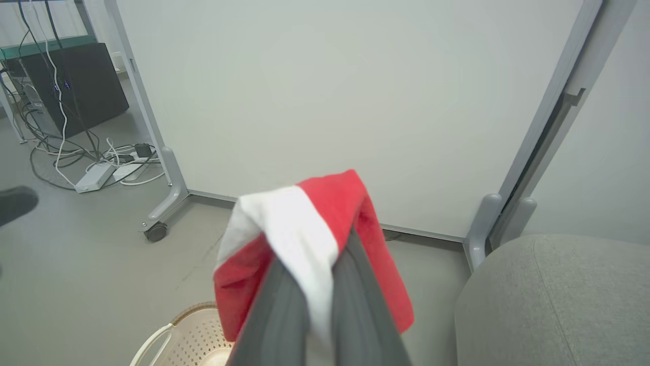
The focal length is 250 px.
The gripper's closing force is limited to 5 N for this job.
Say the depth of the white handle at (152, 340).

384 mm.

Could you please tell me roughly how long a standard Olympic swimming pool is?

50 metres

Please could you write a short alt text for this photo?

A gripper holds a piece of fabric above a grey floor, with a white panel on a wheeled frame behind it.

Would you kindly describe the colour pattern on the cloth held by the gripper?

Red and white sections

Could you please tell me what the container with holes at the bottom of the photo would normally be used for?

Holding laundry or other items

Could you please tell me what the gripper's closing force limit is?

5 N

